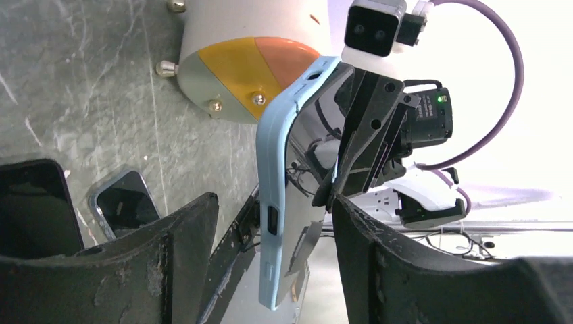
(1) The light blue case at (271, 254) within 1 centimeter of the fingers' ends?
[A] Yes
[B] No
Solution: B
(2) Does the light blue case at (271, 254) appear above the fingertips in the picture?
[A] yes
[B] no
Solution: B
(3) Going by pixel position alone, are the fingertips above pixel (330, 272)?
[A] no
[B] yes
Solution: B
